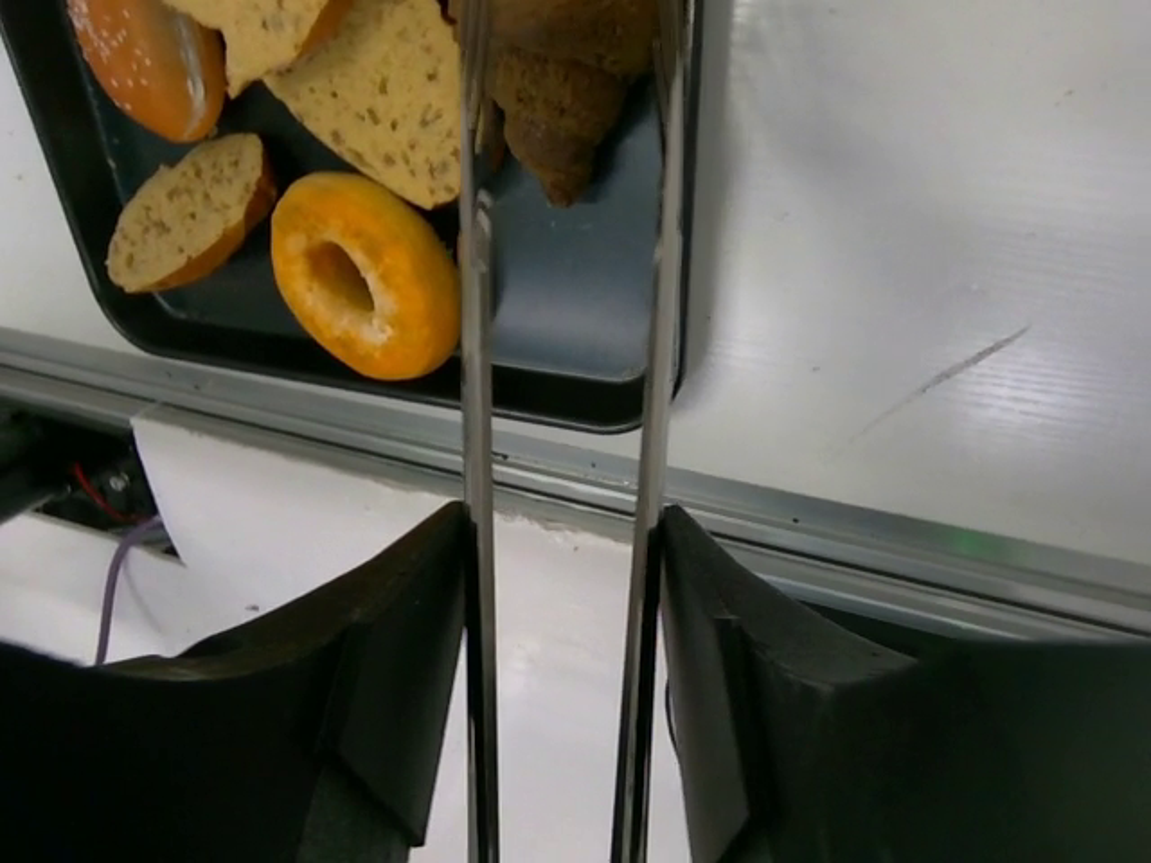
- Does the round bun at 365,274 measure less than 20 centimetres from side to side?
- yes
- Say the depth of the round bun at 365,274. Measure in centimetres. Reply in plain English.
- The round bun at 365,274 is at a depth of 30.1 centimetres.
